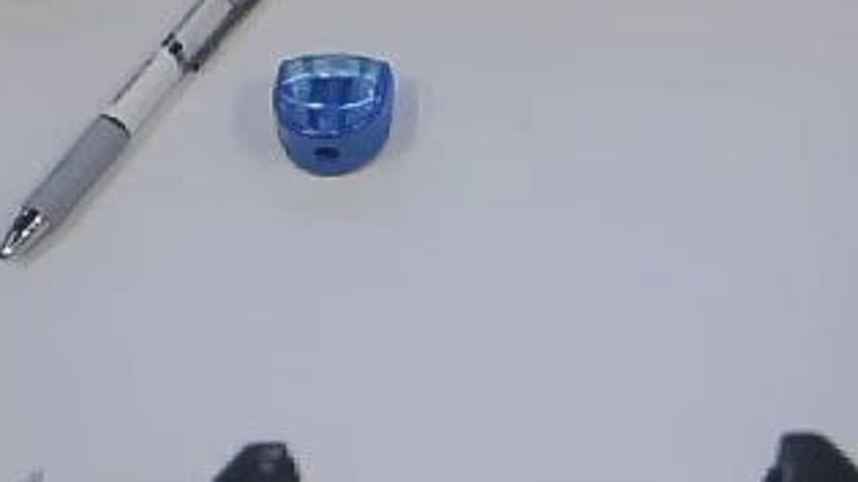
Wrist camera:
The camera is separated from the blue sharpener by 43 centimetres.
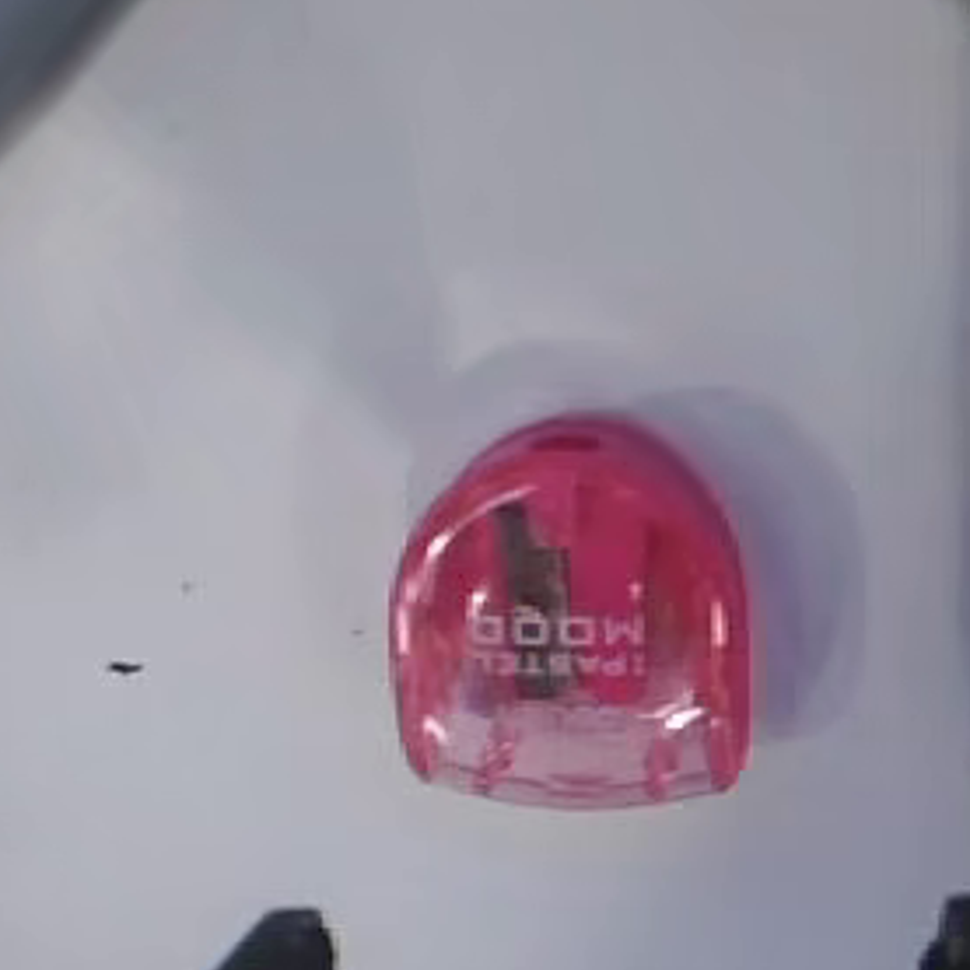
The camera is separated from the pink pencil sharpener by 17 centimetres.
